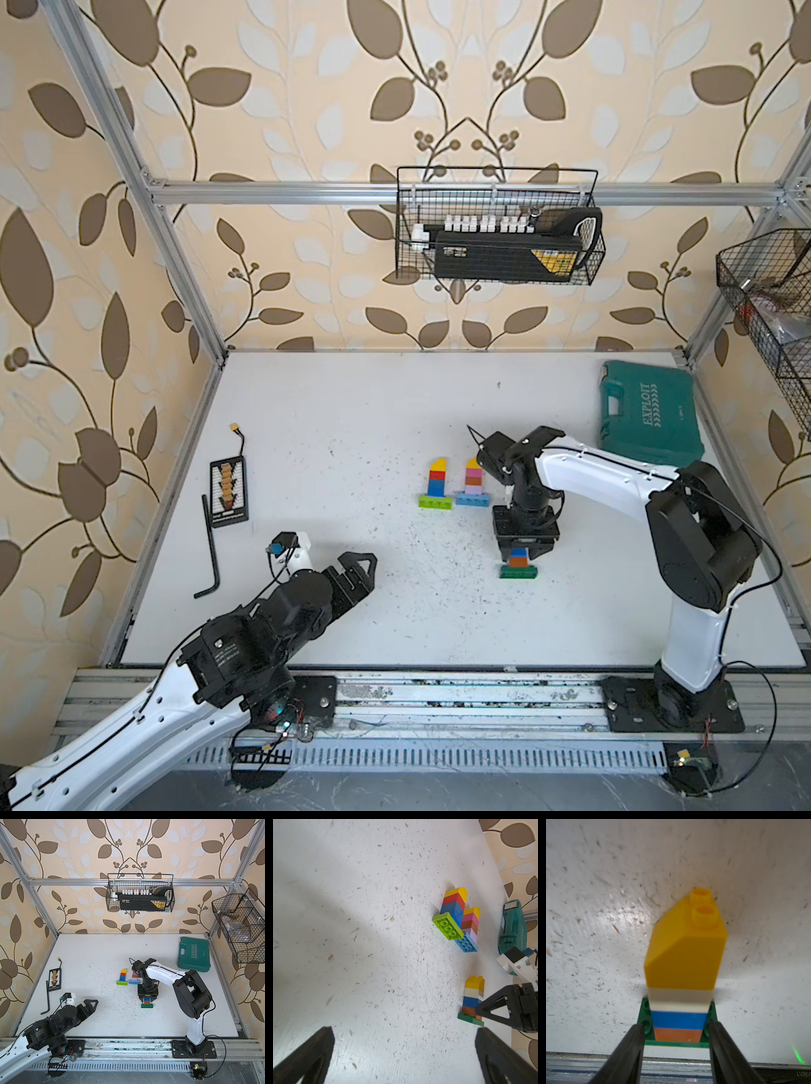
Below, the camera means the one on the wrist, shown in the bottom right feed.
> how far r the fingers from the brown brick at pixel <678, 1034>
0.5 inches
